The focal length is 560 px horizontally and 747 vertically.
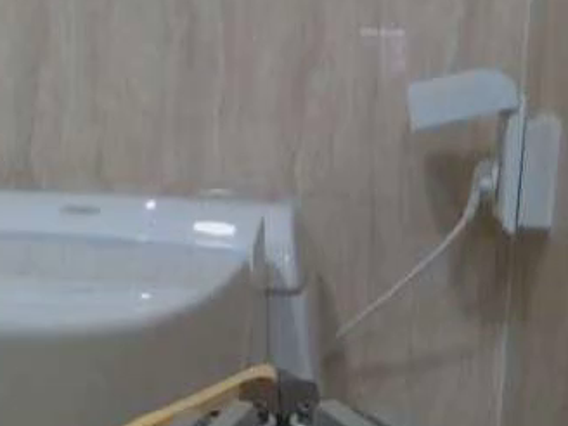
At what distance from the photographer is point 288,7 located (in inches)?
30.56

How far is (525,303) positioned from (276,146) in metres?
0.355

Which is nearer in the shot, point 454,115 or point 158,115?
point 454,115

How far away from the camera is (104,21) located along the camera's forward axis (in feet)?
2.635

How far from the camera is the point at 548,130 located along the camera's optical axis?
60.5cm

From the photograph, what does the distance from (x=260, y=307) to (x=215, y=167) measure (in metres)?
0.252

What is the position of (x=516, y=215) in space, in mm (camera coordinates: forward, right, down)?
(624, 253, 2)

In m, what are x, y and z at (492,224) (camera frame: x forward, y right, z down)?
(0.762, 0.277, 0.011)

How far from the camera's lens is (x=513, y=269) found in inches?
29.31

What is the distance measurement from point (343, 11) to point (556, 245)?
0.352 metres

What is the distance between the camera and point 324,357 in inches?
31.77

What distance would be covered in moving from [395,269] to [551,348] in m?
0.230

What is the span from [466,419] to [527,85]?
0.342 meters

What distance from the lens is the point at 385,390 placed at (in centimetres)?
79.3

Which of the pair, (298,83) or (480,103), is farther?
(298,83)

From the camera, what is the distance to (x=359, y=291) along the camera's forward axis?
31.19 inches

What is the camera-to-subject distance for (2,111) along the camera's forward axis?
2.720 feet

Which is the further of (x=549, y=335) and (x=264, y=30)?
(x=264, y=30)

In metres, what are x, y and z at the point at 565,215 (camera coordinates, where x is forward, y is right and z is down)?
(0.575, 0.281, 0.002)

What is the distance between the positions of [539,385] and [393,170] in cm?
27.2

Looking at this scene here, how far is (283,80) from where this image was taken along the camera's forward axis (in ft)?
2.575
